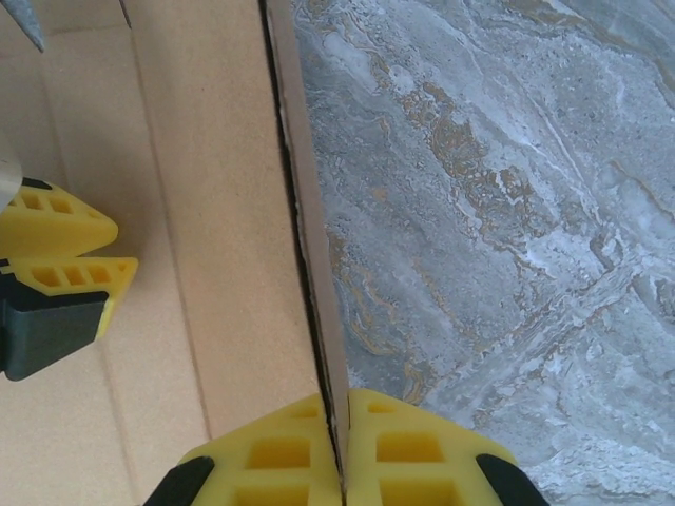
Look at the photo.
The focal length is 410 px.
[INFO] distance camera to point [512, 225]: 252mm
[INFO] point [110, 409] depth from viewpoint: 231mm
[INFO] est. distance point [74, 105] to point [110, 409]: 167mm
[INFO] deeper object, point [411, 383] vs point [74, 105]: point [411, 383]
[INFO] point [233, 133] z-depth: 210mm
[INFO] dist point [233, 133] to point [411, 383]: 181mm
